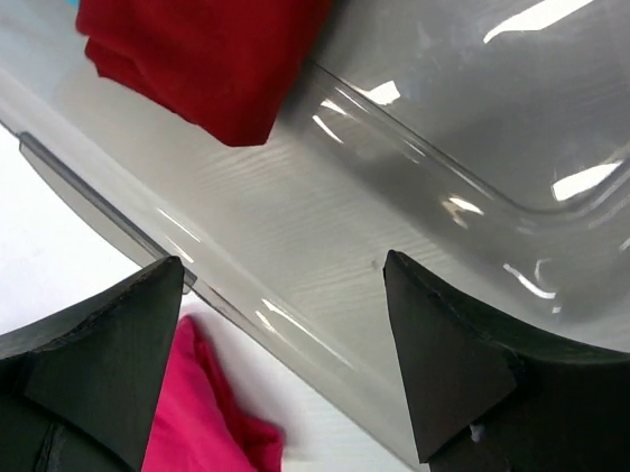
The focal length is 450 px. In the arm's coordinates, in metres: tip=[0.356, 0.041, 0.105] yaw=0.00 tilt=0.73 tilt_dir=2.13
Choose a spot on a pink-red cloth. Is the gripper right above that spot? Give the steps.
Pink-red cloth: pixel (201, 433)
Spot straight below the gripper: (358, 204)
Error right in the picture ≈ -0.079 m
Error up in the picture ≈ -0.136 m
Picture right, in the arm's axes = (cos(yaw), sin(yaw)) = (cos(0.00), sin(0.00)) = (1.000, 0.000)
Picture up, in the arm's axes = (-sin(yaw), cos(yaw)) = (0.000, 1.000)
Move = error right × picture right + error up × picture up = -0.079 × (1.000, 0.000) + (-0.136) × (0.000, 1.000) = (-0.079, -0.136) m
New position = tip + move = (0.356, 0.041) + (-0.079, -0.136) = (0.277, -0.095) m
Distance to move = √((-0.079)² + (-0.136)²) = 0.157 m
Lined up (within 0.02 m)? 0.157 ≥ 0.02, so no
